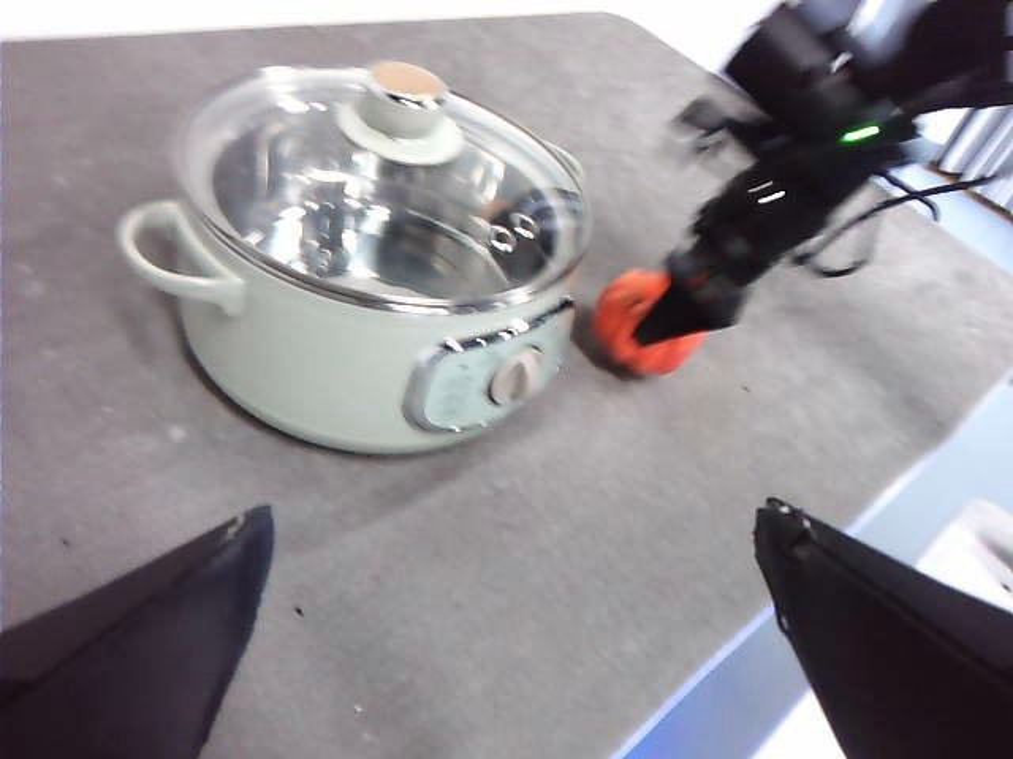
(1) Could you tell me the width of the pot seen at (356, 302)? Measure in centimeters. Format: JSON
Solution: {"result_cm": 24.9}
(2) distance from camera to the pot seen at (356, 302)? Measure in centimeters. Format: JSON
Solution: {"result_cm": 34.5}
